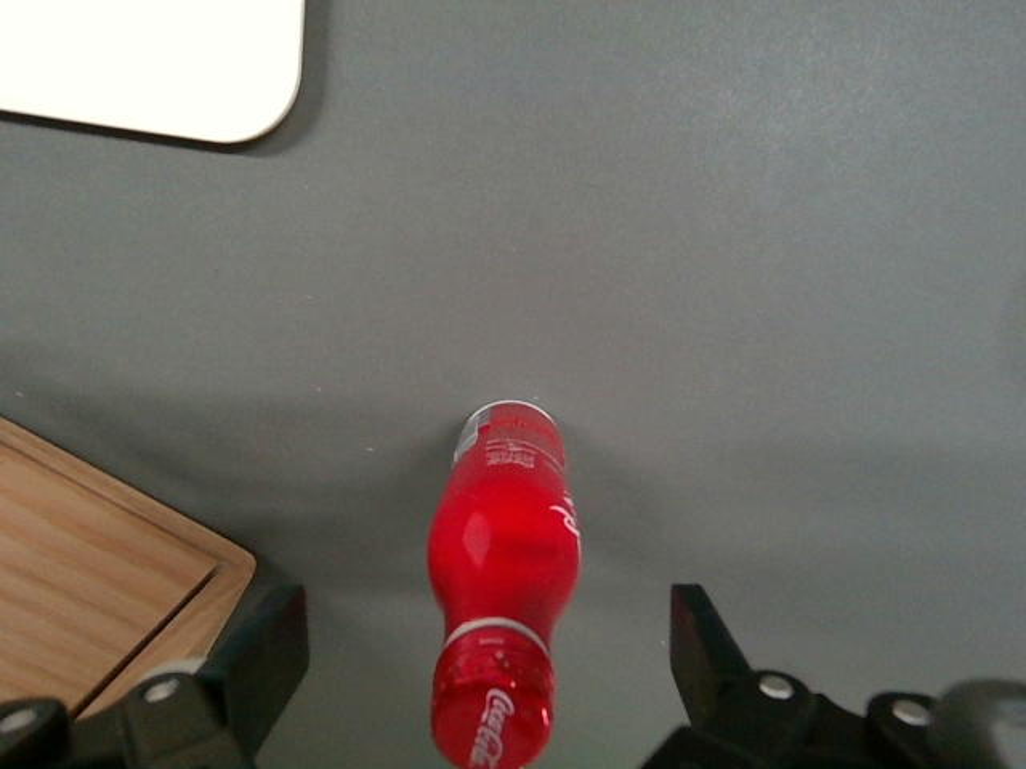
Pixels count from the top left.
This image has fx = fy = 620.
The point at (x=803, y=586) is 0.00 meters above the work surface.
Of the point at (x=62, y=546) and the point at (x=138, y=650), the point at (x=62, y=546) is lower.
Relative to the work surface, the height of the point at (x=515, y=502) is 0.11 meters.
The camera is 0.30 meters above the work surface.
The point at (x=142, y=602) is 0.07 meters above the work surface.
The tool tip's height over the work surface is 0.16 meters.
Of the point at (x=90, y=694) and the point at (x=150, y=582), the point at (x=150, y=582) is lower.
